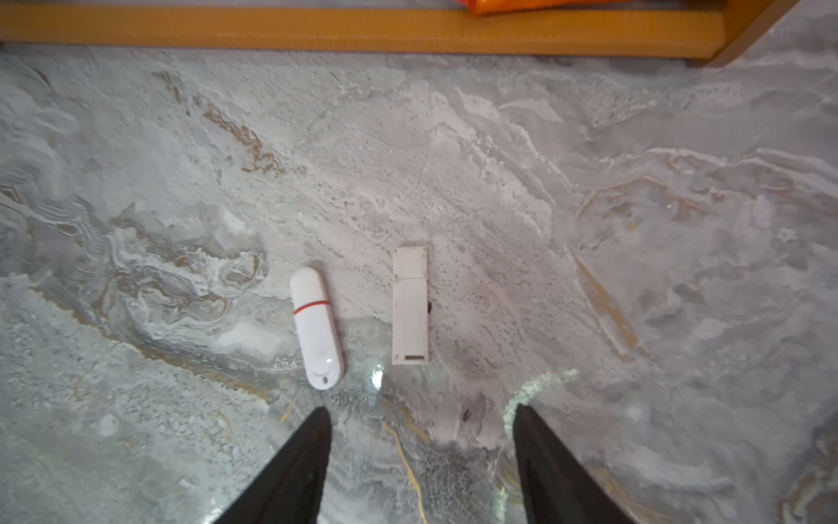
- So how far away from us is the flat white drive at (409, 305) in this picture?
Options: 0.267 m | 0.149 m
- 0.149 m
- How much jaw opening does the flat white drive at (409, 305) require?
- 0.019 m
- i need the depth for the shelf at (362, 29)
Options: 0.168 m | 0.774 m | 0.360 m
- 0.168 m
